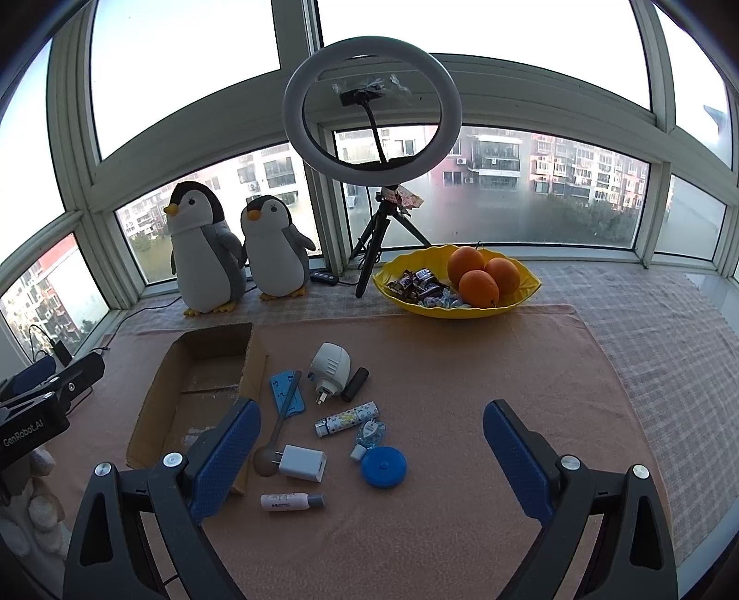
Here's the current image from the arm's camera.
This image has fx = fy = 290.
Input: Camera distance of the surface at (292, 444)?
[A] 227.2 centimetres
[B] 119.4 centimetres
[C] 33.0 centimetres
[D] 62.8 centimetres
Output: [C]
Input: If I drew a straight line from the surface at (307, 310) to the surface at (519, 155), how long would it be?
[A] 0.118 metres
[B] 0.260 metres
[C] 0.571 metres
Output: [C]
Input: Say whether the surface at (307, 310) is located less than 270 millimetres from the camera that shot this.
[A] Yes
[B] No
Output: [B]
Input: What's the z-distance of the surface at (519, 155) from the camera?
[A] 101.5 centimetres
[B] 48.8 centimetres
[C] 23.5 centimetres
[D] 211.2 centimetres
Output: [B]
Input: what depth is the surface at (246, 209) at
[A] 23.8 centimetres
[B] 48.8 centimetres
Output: [B]
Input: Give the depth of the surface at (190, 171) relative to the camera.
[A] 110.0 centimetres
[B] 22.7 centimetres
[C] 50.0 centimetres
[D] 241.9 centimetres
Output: [C]
